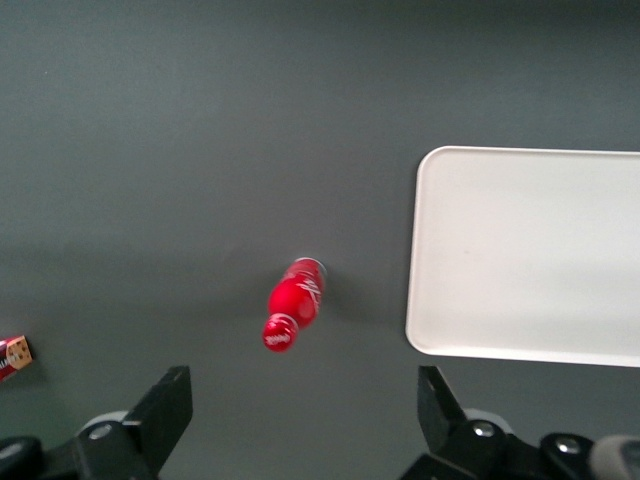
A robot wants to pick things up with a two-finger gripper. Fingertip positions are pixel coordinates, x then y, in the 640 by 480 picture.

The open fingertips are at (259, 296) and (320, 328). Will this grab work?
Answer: Yes

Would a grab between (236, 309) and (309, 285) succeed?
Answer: No

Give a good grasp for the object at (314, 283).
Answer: [[262, 290], [313, 348]]

